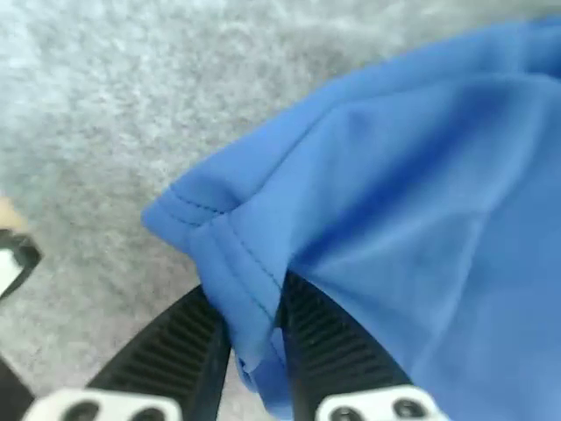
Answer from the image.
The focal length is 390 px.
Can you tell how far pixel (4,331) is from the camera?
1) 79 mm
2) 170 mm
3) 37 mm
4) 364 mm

2

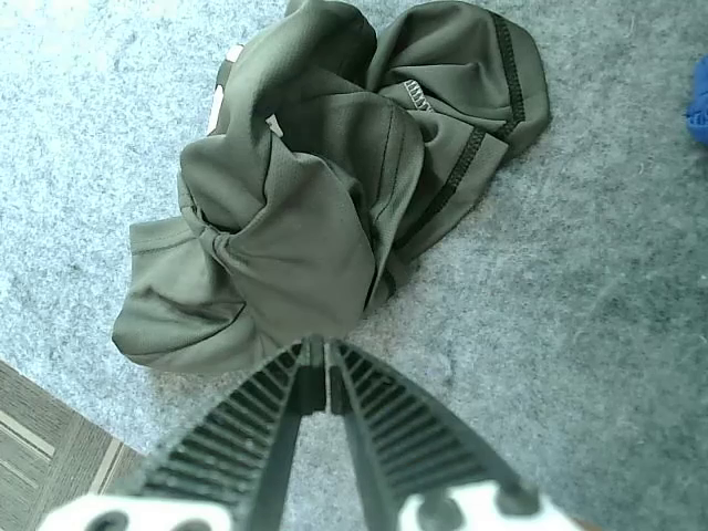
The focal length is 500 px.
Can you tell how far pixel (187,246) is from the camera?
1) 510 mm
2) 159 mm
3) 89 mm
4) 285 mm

4

